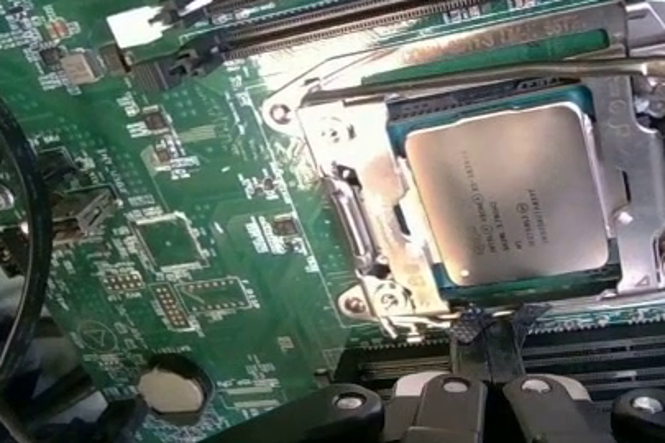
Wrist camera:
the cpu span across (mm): 40
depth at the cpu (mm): 139
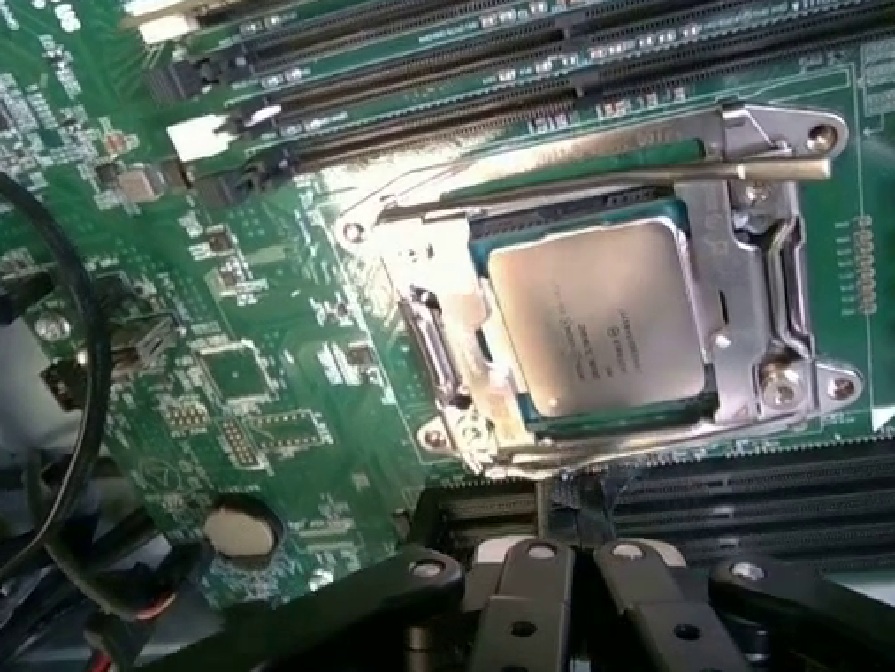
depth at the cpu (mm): 142
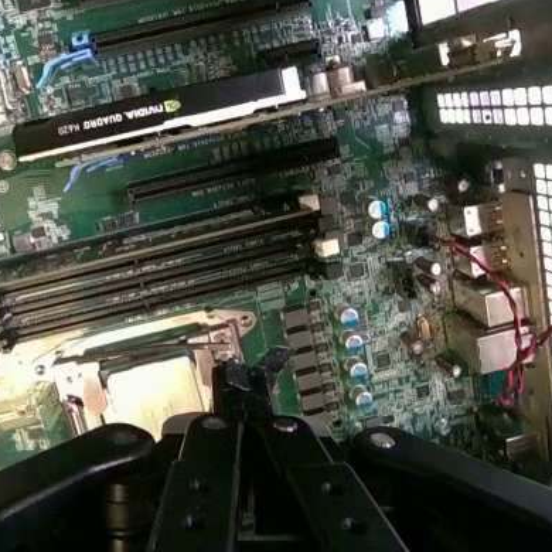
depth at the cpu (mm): 245
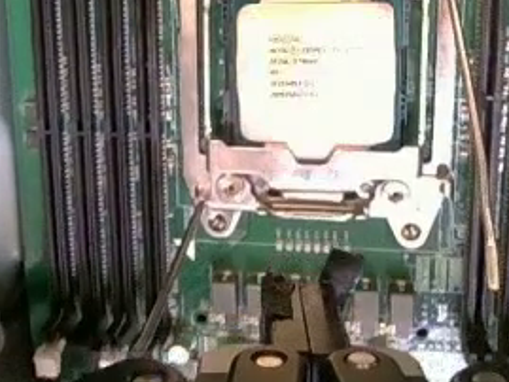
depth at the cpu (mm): 201
